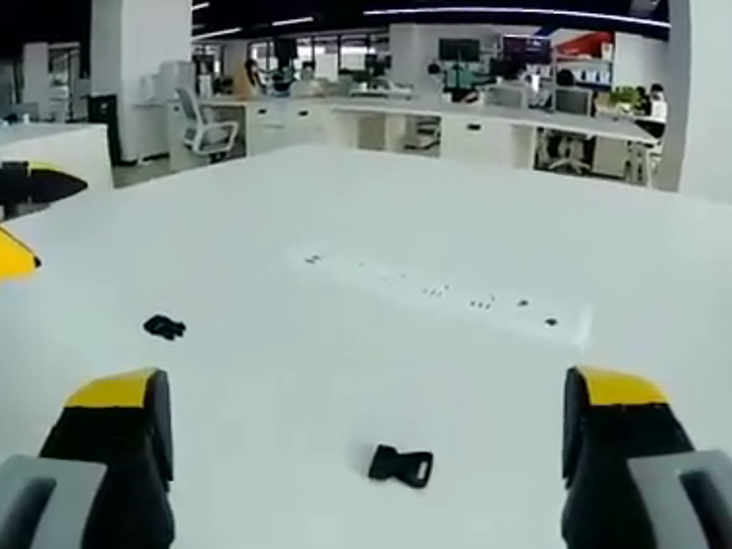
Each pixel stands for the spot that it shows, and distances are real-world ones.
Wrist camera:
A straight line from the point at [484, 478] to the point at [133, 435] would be 15.5 cm long.
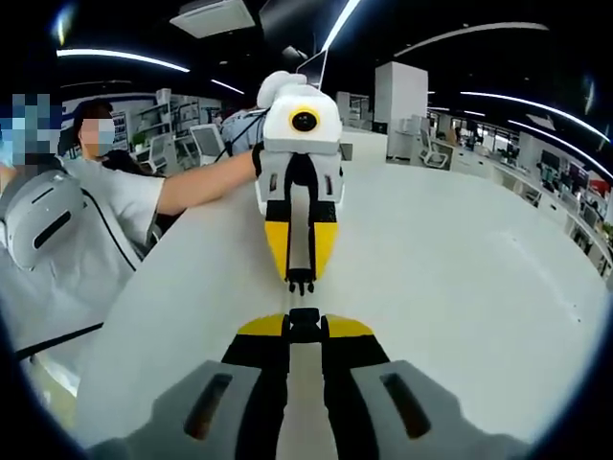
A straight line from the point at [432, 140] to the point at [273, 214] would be 346.0 cm long.
